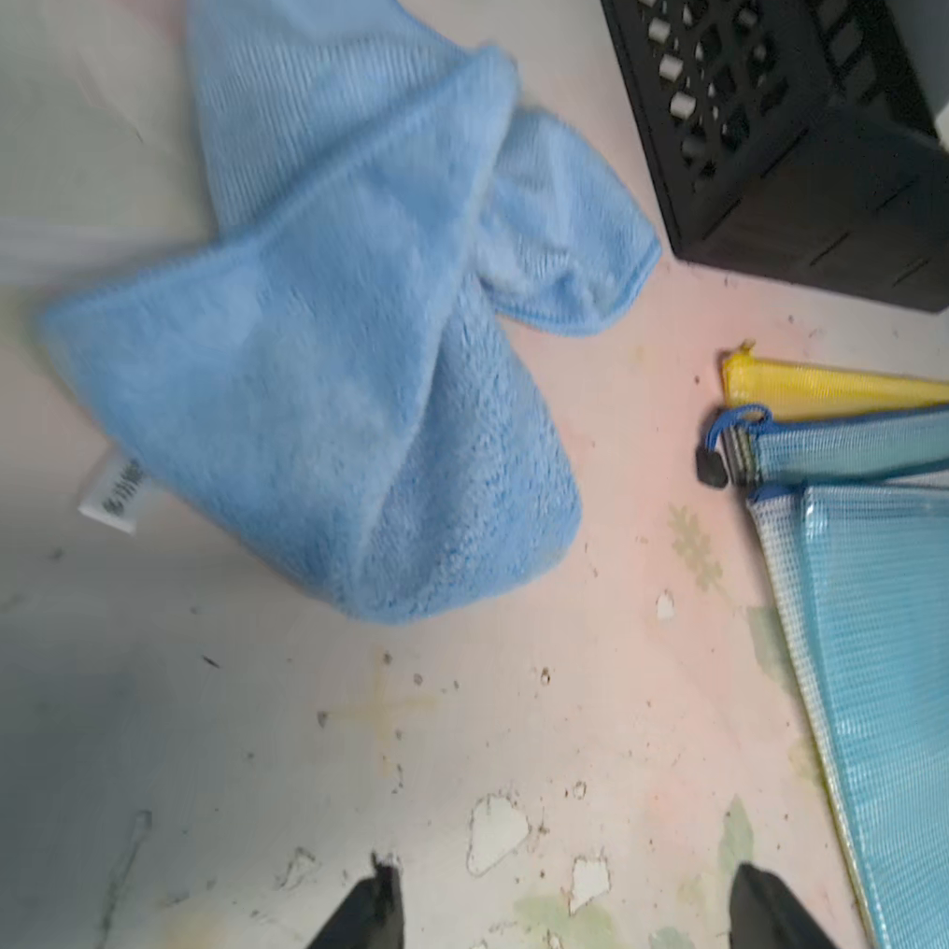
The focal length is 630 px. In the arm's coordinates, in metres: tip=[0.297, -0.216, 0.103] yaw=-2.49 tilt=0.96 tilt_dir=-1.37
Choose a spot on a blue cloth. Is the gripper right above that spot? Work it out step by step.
Blue cloth: at (301, 367)
Going straight down, the gripper lands at: (386, 837)
Gap right in the picture ≈ -0.041 m
Gap up in the picture ≈ 0.109 m
Picture right, in the arm's axes = (cos(yaw), sin(yaw)) = (cos(-2.49), sin(-2.49)) = (-0.795, -0.606)
Picture up, in the arm's axes = (-sin(yaw), cos(yaw)) = (0.606, -0.795)
Move = gap right × picture right + gap up × picture up = -0.041 × (-0.795, -0.606) + 0.109 × (0.606, -0.795) = (0.099, -0.062) m
Goal = tip + move = (0.297, -0.216) + (0.099, -0.062) = (0.396, -0.278) m
Length of the move = √(0.099² + (-0.062)²) = 0.117 m
Lined up (within 0.02 m)? 0.117 ≥ 0.02, so no
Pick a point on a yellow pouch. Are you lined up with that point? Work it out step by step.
Yellow pouch: at (805, 390)
Going straight down, the gripper lands at: (386, 837)
Gap right in the picture ≈ 0.189 m
Gap up in the picture ≈ 0.183 m
Picture right, in the arm's axes = (cos(yaw), sin(yaw)) = (cos(-2.49), sin(-2.49)) = (-0.795, -0.606)
Picture up, in the arm's axes = (-sin(yaw), cos(yaw)) = (0.606, -0.795)
Move = gap right × picture right + gap up × picture up = 0.189 × (-0.795, -0.606) + 0.183 × (0.606, -0.795) = (-0.039, -0.260) m
Goal = tip + move = (0.297, -0.216) + (-0.039, -0.260) = (0.258, -0.476) m
Length of the move = √((-0.039)² + (-0.260)²) = 0.263 m
Lined up (within 0.02 m)? 0.263 ≥ 0.02, so no
